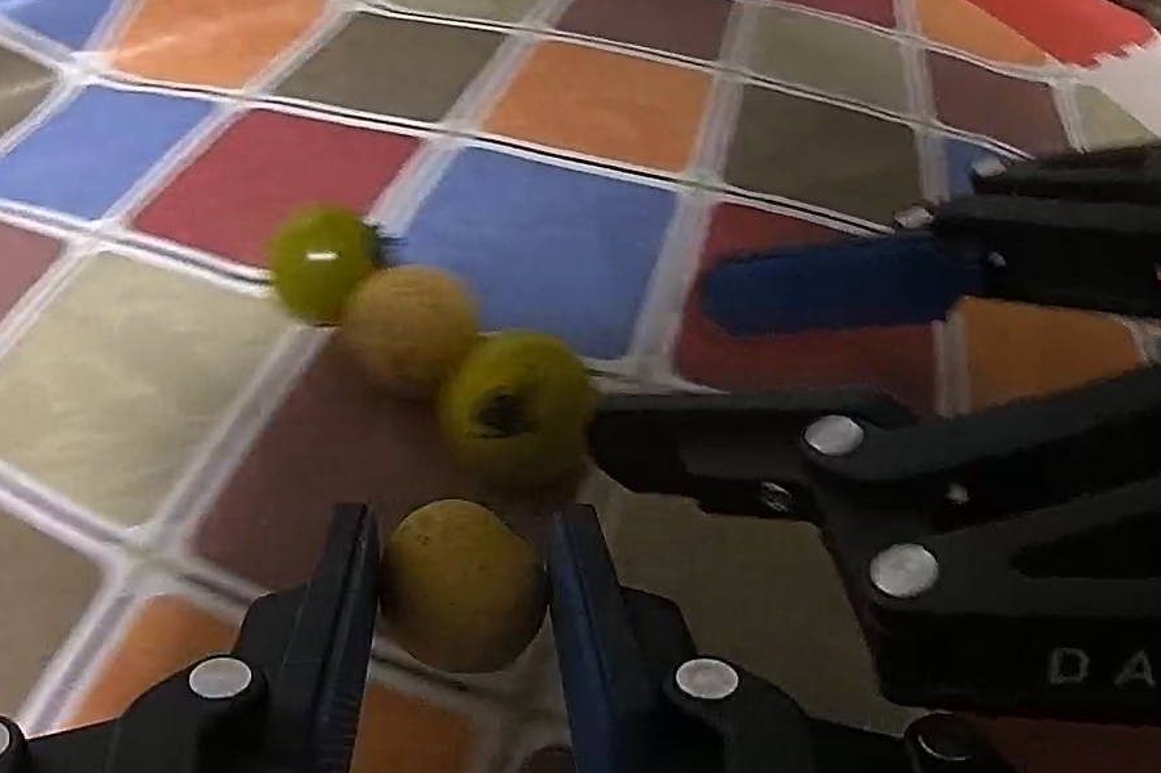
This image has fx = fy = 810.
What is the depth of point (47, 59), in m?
0.265
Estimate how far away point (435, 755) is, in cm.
12.0
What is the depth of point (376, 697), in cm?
12.7
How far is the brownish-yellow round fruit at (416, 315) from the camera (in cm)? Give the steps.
Actual span ~ 2.7 cm
Edge pixels: (366, 375), (451, 274)
Apparent span = sqrt((451 - 366)**2 + (375 - 274)**2) = 132 px
Distance = focal length * actual span / apparent span = 810 * 2.7 / 132 = 16.6 cm
